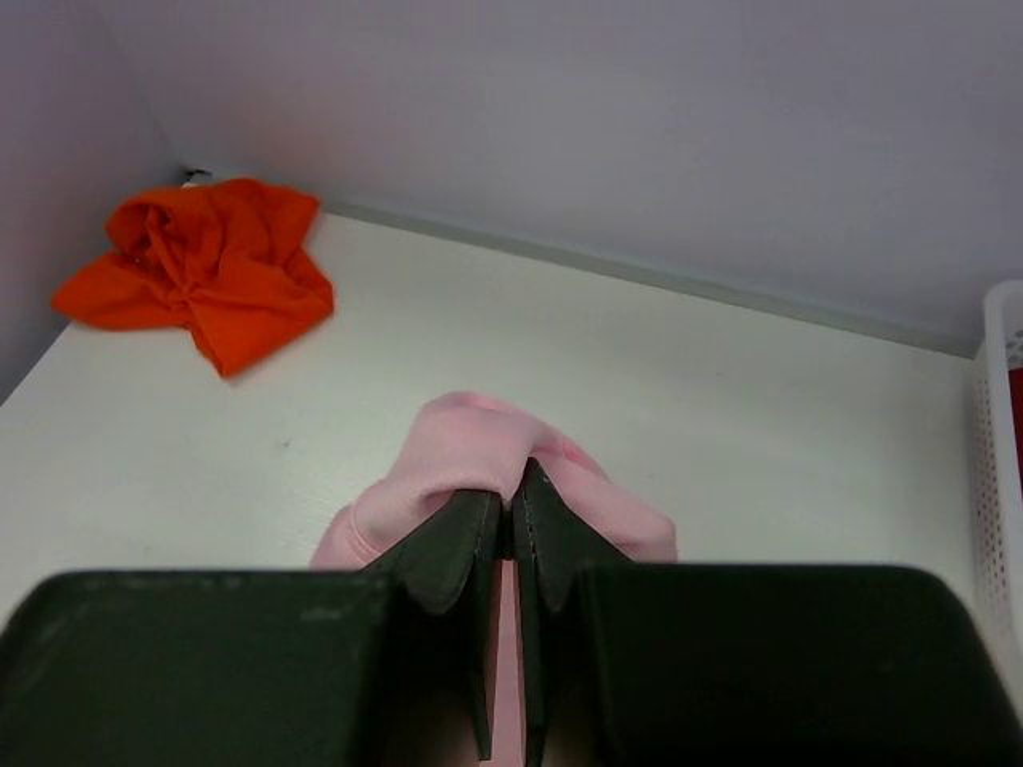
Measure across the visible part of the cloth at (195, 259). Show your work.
True size ≈ 24.4 cm
Edges: (107, 225), (331, 311)
Size in the image = √((331 − 107)² + (311 − 225)²) = 240 px
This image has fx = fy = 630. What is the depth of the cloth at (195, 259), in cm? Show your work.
Distance = focal length × true size ÷ size in the image = 630 × 24.4 ÷ 240 = 64.0 cm
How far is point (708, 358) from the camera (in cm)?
61.8
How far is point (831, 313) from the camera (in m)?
0.648
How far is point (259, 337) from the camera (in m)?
0.607
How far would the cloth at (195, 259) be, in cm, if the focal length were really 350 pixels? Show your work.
Distance = focal length × true size ÷ size in the image = 350 × 24.4 ÷ 240 = 35.6 cm
